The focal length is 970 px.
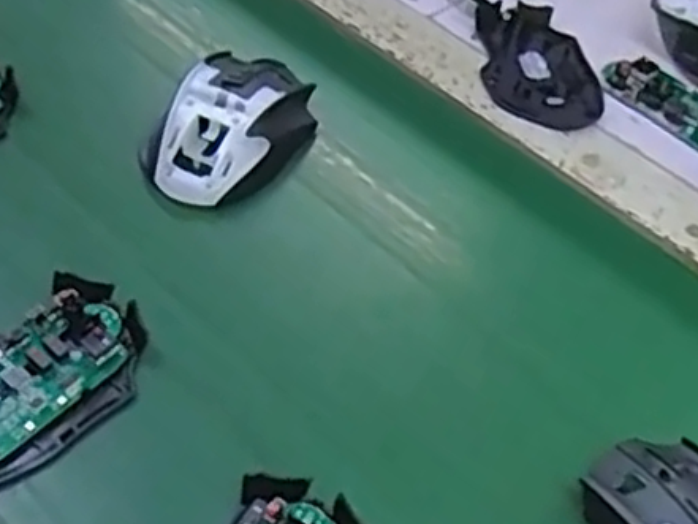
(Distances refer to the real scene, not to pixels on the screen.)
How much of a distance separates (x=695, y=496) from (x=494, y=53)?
0.33 m

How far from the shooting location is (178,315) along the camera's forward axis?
0.45 meters

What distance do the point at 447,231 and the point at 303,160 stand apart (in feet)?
0.30

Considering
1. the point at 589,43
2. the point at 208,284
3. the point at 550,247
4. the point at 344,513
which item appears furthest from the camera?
the point at 589,43

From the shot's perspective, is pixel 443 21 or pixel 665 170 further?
pixel 443 21

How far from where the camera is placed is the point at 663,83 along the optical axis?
624 millimetres

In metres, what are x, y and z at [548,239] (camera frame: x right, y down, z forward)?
(0.107, -0.012, 0.531)

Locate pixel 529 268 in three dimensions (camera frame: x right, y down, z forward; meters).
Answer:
(0.095, 0.003, 0.519)

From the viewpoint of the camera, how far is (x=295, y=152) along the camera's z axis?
547 millimetres

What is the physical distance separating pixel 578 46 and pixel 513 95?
0.07 meters

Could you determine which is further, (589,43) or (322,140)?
(589,43)

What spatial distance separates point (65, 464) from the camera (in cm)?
41.2

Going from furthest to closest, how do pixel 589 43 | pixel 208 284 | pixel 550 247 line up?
pixel 589 43 > pixel 550 247 > pixel 208 284

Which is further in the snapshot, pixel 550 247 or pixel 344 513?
pixel 550 247

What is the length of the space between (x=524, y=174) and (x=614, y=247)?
6.6cm

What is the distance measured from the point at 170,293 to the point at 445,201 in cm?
16.9

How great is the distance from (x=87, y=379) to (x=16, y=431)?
0.123 feet

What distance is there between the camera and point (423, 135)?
577 mm

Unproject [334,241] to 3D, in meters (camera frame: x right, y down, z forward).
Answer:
(-0.008, -0.011, 0.515)

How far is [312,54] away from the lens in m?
0.61

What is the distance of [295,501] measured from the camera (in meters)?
0.40

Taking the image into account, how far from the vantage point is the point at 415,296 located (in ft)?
1.63

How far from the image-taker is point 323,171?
0.55m
